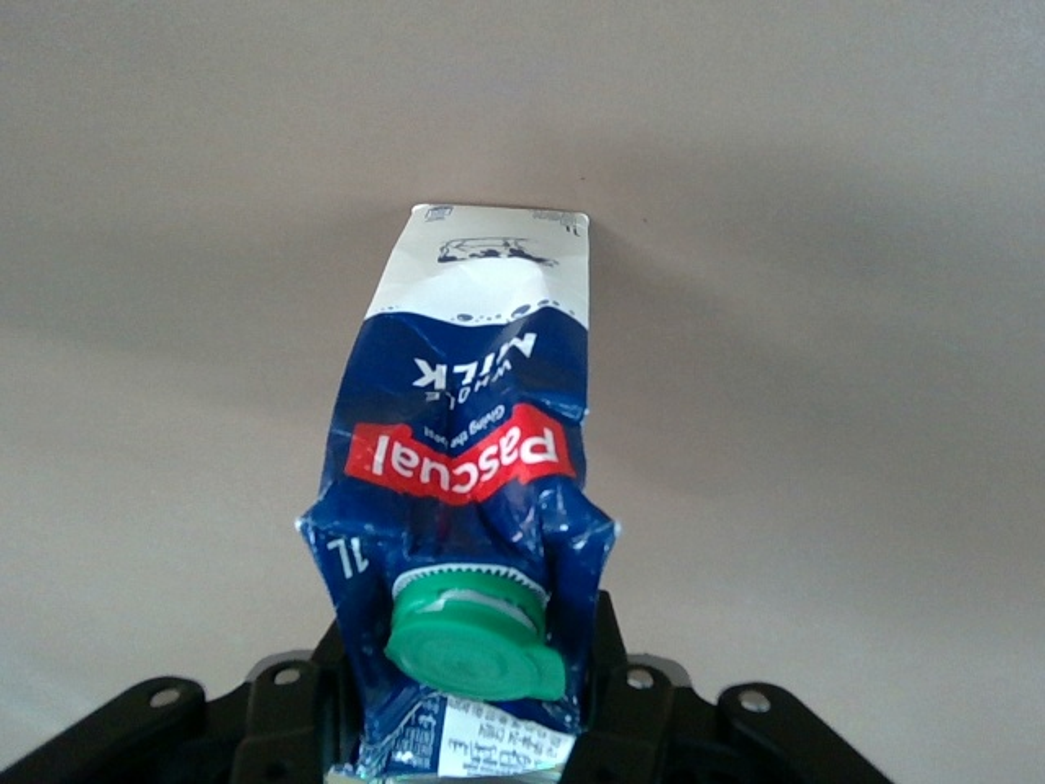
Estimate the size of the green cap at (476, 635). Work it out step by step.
Physical size: about 3.1 cm
Opposite edges: (390, 619), (555, 650)
Size in pixels = sqrt((555 - 390)^2 + (650 - 619)^2) = 168 px
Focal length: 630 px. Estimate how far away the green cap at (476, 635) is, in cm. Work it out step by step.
Depth = focal length * physical size / size in pixels = 630 * 3.1 / 168 = 11.6 cm
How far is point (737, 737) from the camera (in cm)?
10.1
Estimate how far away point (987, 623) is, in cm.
39.2
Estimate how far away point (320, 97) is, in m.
0.24
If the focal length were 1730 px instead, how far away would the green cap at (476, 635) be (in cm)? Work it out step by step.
Depth = focal length * physical size / size in pixels = 1730 * 3.1 / 168 = 31.9 cm
